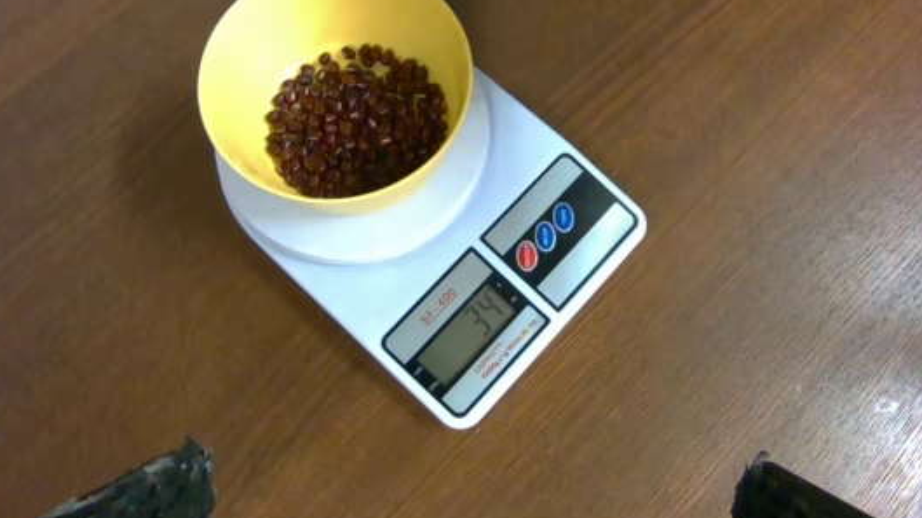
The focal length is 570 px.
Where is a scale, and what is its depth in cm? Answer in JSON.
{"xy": [455, 276], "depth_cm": 28.8}
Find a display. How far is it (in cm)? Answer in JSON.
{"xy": [483, 318], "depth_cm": 28.7}
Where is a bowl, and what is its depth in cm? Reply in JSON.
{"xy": [309, 13], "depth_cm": 27.5}
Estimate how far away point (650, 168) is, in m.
0.327
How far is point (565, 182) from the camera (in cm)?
30.3
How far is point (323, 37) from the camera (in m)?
0.288
